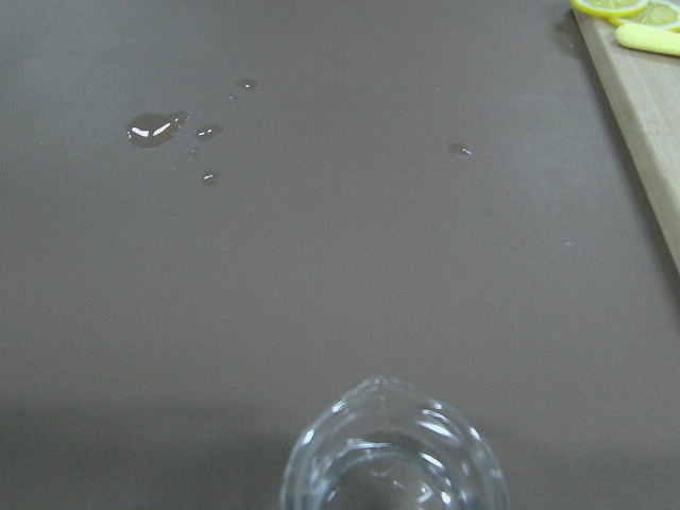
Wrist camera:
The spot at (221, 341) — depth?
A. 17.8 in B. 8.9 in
B
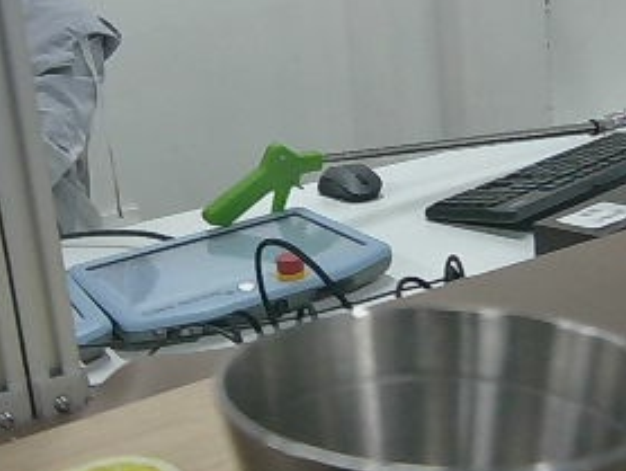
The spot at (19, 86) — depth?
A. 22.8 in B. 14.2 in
A
